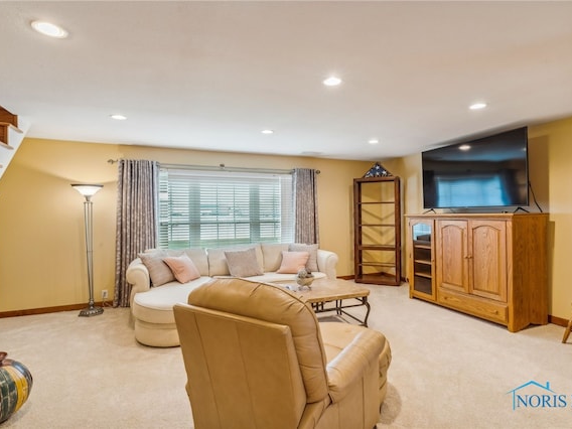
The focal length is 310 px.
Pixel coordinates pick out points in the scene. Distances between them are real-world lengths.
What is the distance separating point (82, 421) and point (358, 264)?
440 cm

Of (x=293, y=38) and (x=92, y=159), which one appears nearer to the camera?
(x=293, y=38)

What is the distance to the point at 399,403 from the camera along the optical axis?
2067mm

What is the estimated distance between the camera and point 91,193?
3.98 m

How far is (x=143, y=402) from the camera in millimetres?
2174

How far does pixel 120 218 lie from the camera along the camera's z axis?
14.3 ft

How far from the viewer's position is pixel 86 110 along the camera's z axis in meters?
3.00

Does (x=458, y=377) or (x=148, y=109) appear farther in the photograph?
(x=148, y=109)

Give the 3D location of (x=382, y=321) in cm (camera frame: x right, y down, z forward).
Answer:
(112, 125, 358)

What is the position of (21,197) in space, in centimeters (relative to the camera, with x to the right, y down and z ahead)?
(-334, -21, 405)

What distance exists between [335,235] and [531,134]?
10.6ft

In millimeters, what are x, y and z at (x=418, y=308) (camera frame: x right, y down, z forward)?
(1754, 1245, 4043)

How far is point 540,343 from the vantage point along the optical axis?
2879mm

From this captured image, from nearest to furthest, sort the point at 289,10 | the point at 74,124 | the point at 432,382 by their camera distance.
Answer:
1. the point at 289,10
2. the point at 432,382
3. the point at 74,124

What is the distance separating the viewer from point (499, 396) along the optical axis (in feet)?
6.92

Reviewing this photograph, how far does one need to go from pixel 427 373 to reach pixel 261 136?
3110 mm

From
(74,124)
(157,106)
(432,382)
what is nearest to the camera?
(432,382)

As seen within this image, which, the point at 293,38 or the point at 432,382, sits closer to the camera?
the point at 293,38

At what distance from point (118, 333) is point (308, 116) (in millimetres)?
3055

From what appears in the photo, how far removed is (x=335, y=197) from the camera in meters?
5.74

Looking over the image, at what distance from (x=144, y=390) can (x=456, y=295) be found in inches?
139

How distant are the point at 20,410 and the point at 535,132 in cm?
540

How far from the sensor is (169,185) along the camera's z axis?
4.74 metres
